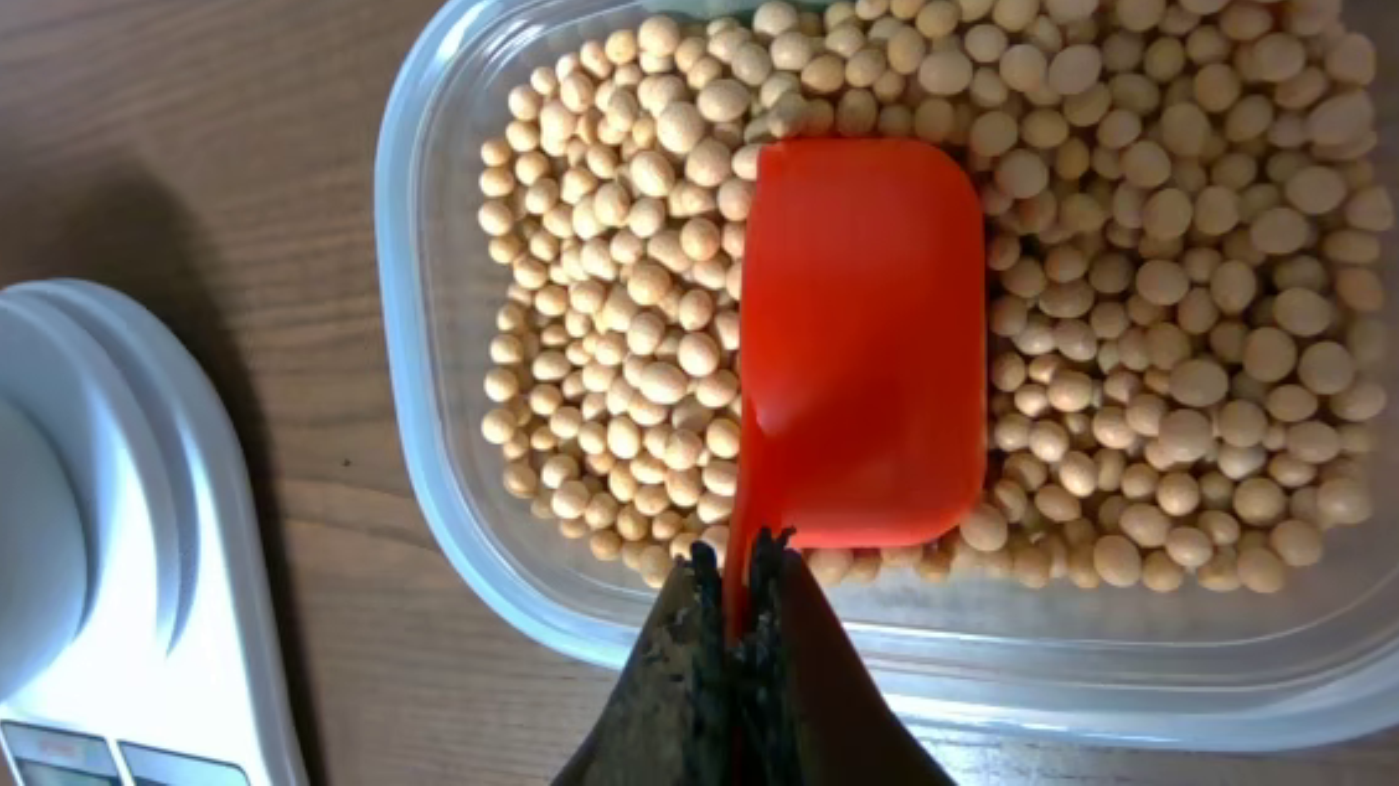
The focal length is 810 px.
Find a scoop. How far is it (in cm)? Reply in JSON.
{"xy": [861, 348], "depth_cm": 10.8}
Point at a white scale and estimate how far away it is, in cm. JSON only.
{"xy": [152, 710], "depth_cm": 26.9}
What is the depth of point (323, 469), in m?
0.26
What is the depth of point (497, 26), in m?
0.13
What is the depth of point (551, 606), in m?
0.14
